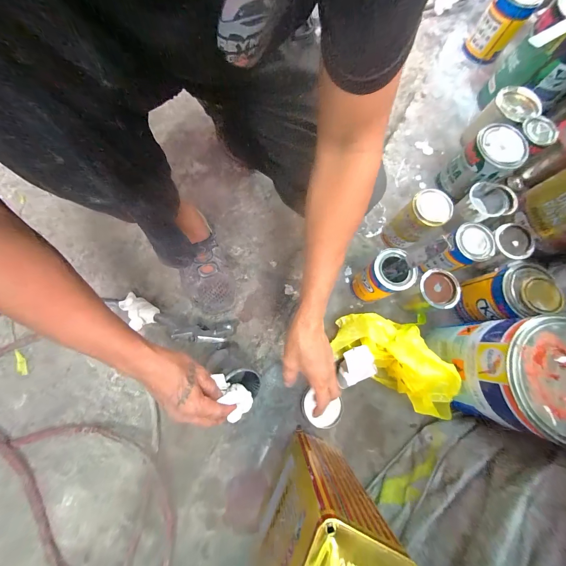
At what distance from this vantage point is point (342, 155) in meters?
0.29

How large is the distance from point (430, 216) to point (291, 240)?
0.29 m

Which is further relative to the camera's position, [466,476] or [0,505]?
[0,505]

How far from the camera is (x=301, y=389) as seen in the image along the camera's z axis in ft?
1.58

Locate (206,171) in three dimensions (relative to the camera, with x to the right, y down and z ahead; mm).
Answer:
(-201, -291, 653)

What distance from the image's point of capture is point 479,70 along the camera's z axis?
0.73 metres

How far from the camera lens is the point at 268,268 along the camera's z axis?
0.61 metres

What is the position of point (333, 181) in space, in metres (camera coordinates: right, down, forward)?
(0.064, -0.127, 0.313)

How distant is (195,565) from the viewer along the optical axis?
0.42m

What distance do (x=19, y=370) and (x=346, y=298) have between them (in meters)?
0.71

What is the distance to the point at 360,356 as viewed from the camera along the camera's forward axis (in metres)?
0.47

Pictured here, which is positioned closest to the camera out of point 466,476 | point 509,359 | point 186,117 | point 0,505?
point 509,359

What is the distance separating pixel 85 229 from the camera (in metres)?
0.59

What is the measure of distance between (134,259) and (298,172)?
44.3 cm

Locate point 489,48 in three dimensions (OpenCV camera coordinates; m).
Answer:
(0.569, -0.646, 0.685)

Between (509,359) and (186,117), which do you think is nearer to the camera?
(509,359)

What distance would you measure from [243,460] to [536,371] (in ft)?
1.55

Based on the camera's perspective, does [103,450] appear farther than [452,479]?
Yes

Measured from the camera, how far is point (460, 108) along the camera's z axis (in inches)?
27.31

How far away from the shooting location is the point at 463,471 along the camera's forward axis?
15.12 inches

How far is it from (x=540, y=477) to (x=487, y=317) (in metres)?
0.25

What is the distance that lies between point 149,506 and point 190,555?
106 mm

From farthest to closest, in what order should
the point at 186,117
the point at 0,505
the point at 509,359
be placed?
the point at 186,117 > the point at 0,505 > the point at 509,359
